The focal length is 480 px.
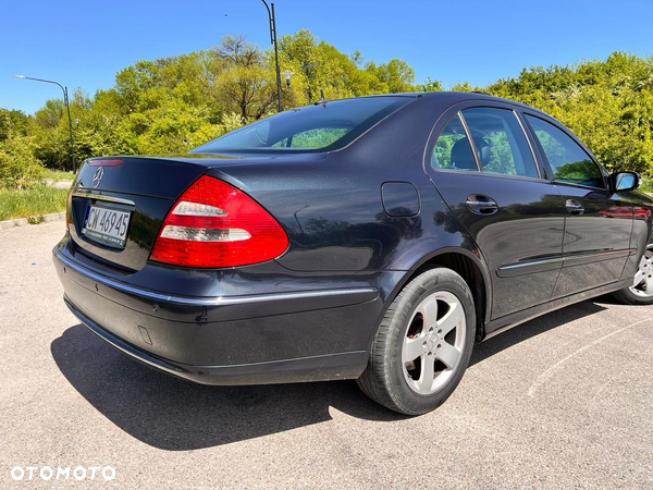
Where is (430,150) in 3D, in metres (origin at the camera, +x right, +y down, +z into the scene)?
(0.51, -0.46, 2.32)

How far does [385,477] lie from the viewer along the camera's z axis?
6.07 ft

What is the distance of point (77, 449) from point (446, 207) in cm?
194

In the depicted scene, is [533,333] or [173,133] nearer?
[533,333]

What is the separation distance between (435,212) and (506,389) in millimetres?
1115

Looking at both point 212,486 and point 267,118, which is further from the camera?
point 267,118

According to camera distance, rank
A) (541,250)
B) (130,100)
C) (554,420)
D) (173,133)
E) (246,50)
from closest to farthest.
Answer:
(554,420)
(541,250)
(173,133)
(246,50)
(130,100)

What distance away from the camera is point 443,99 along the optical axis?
2572 millimetres

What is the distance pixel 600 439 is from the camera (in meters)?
2.12

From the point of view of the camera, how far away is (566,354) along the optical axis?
309 cm

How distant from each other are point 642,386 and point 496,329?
861 mm

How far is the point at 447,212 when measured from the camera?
2262mm

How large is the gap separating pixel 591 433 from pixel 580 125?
15.0 meters

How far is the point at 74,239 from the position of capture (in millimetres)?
2500

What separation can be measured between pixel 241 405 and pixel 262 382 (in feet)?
1.99

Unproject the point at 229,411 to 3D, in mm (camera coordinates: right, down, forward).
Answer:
(-481, 820, 2361)

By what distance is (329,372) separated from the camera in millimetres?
1989

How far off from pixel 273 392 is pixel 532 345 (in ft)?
5.95

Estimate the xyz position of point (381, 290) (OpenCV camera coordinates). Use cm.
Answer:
(23, 19, 200)

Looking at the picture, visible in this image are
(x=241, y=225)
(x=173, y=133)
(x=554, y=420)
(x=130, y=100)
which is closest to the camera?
(x=241, y=225)

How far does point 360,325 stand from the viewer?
197 centimetres

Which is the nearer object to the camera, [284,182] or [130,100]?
[284,182]

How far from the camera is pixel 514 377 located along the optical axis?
2.74m
